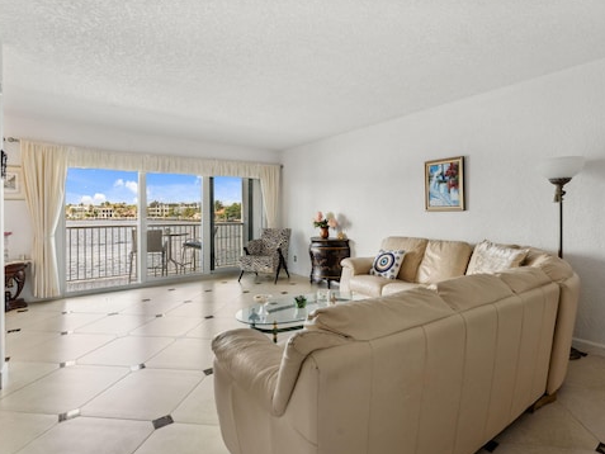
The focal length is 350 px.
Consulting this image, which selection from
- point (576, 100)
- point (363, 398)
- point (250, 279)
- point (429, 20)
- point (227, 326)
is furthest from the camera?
point (250, 279)

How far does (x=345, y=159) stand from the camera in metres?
5.42

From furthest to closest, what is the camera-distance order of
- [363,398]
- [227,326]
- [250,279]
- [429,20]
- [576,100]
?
[250,279] → [227,326] → [576,100] → [429,20] → [363,398]

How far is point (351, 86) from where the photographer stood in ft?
11.3

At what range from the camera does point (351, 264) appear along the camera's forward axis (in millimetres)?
4306

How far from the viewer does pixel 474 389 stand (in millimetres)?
1480

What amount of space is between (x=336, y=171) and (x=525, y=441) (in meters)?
4.35

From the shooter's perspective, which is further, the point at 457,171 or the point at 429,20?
the point at 457,171

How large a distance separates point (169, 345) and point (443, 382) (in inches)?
105

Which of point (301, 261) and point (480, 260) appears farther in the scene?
point (301, 261)

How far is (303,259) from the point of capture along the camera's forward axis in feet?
20.9

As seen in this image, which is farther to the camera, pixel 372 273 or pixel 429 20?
pixel 372 273

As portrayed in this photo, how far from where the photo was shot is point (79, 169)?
5.34 meters

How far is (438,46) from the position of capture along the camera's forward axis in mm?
2551

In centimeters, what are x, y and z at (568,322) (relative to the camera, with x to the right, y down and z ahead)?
(161, 58, 201)

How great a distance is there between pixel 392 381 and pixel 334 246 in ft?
13.4

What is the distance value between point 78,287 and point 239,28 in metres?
5.04

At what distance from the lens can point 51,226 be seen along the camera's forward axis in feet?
16.0

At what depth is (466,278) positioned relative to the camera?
1.57 metres

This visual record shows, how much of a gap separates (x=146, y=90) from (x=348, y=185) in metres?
2.98

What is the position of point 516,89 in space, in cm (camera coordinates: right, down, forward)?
(214, -137, 327)

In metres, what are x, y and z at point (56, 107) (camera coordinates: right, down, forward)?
(-2.88, -1.43, 4.32)

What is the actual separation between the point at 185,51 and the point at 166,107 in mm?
1581
